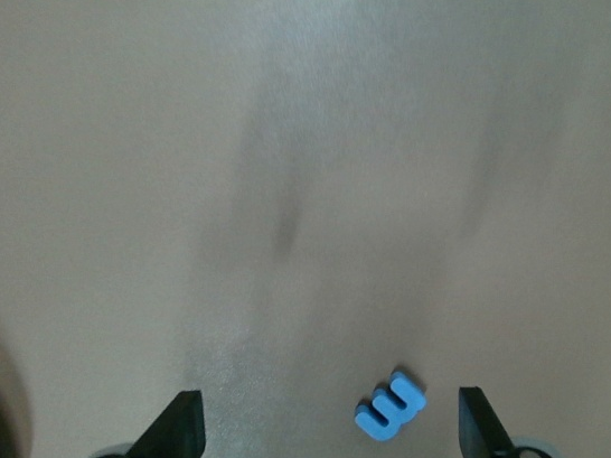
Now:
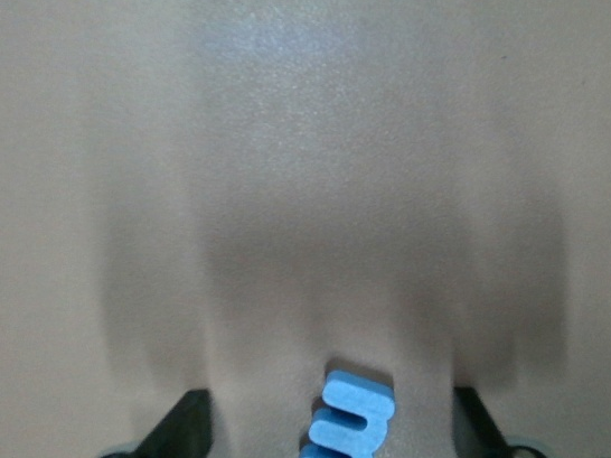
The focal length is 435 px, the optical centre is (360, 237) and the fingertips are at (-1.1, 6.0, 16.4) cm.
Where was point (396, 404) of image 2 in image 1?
[426, 402]
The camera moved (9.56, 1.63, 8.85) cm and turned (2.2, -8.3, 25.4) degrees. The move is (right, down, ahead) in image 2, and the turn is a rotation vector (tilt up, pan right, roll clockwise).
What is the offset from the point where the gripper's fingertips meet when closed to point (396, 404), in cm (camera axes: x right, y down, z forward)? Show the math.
Same point in image 1: (426, 402)
Lens distortion: small
Without the rotation = (426, 402) rotated by (-2.2, 8.3, -25.4) degrees = (565, 367)
Disparity in x = 565 - 396 = 169 px
Pixels from centre = 565 - 360 = 205 px
Depth = (focal length * move right - pixels from centre * move ahead) / disparity = (435 * 9.56 - 205 * 8.85) / 169 = (4158.6 - 1814.25) / 169 = 2344.35 / 169 = 13.9 cm
Right of the camera = (x - centre x) * depth / focal length = (396 - 360) * 13.9 / 435 = 1.2 cm
Down from the camera = (y - centre y) * depth / focal length = (404 - 237) * 13.9 / 435 = 5.3 cm
Offset = (right, down, depth) - fingertips = (1.2, 5.3, 13.9) - (-1.1, 6.0, 16.4) = (2.3, -0.7, -2.5) cm
If I closed now, would that point be between the fingertips? maybe
